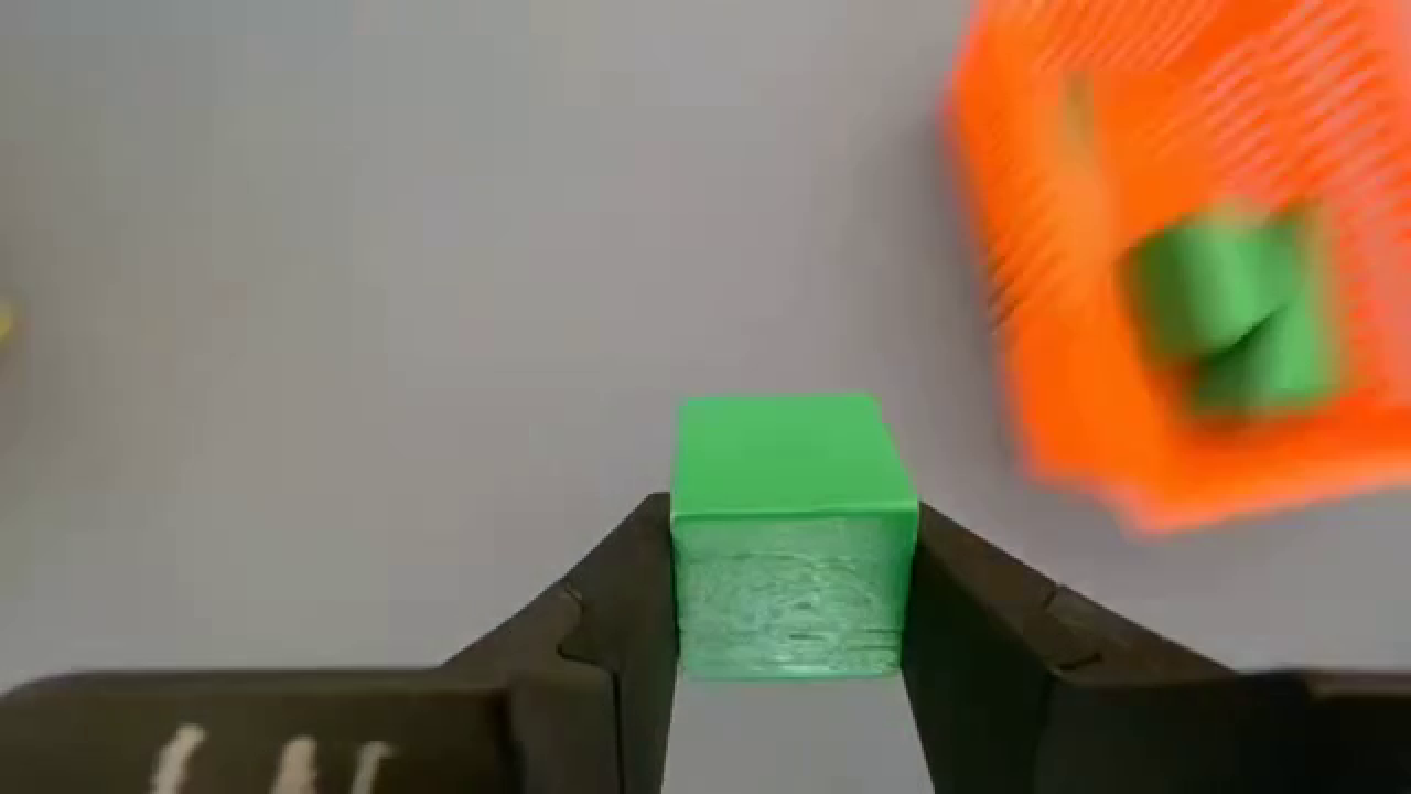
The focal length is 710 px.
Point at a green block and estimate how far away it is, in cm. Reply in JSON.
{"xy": [790, 528], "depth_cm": 8.3}
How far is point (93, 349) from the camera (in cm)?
18.7
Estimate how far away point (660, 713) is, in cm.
8.2
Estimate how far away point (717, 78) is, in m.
0.218
